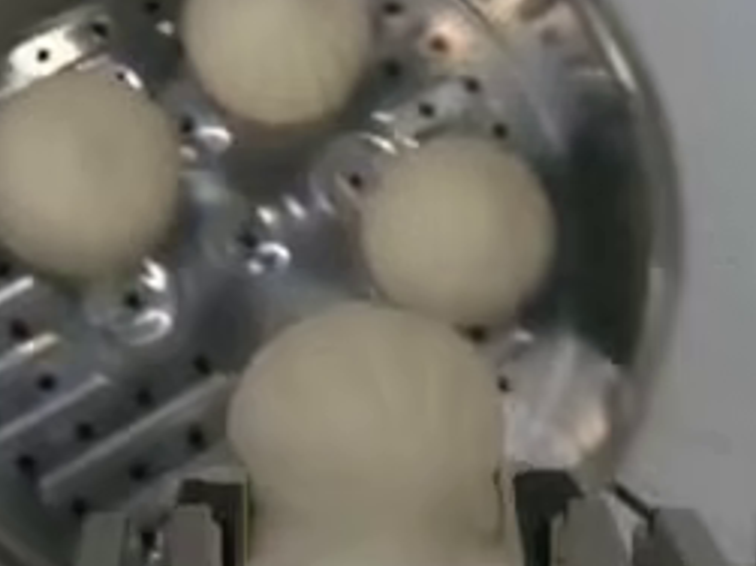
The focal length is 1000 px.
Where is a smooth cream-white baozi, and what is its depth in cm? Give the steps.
Location: (76, 164)
Edges: (6, 102), (152, 249)
Apparent span = sqrt((152 - 6)^2 + (249 - 102)^2) = 207 px
Real span ≈ 7.3 cm
Depth = focal length * real span / apparent span = 1000 * 7.3 / 207 = 35.3 cm
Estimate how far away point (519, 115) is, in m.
0.411
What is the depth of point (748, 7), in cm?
64.1
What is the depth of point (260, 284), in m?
0.393
